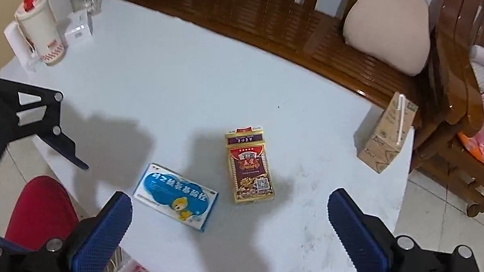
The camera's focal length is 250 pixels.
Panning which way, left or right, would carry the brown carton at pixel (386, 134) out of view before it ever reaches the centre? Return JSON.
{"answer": "left"}
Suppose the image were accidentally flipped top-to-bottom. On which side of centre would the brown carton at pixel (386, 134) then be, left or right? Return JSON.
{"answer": "right"}
